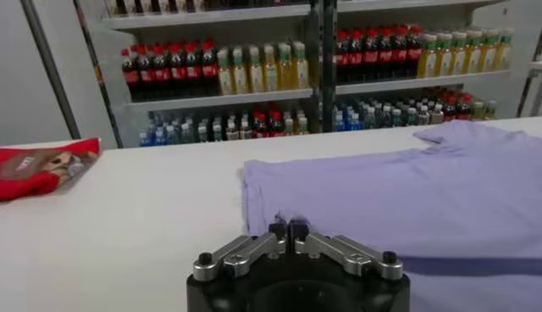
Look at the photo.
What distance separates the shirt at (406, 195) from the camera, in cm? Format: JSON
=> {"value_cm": 37.3}
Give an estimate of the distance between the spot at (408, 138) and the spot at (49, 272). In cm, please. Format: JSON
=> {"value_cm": 58.1}
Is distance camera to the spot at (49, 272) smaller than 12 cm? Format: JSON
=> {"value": false}
